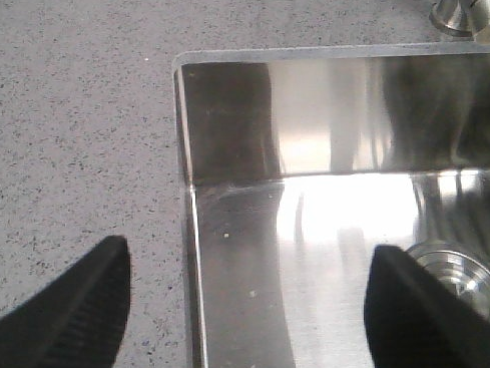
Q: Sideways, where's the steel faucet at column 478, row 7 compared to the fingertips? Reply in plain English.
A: Measured sideways from the fingers, the position of the steel faucet at column 478, row 7 is 23.1 cm right.
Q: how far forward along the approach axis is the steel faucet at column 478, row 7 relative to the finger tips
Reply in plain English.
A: The remaining forward travel before the fingers are even with the steel faucet at column 478, row 7 is 34.5 cm.
